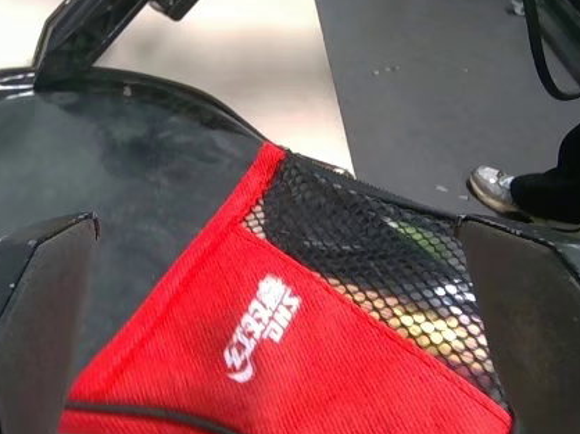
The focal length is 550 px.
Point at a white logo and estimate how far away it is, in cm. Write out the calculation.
Pixel: (272, 308)
Edges: (234, 380), (284, 284)
Apparent size = √((284 - 234)² + (380 - 284)²) = 108 px
True size ≈ 3.8 cm
Distance = focal length · true size / apparent size = 550 · 3.8 / 108 = 19.4 cm
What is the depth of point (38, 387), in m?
0.071
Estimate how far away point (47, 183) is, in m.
0.229
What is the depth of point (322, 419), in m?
0.163
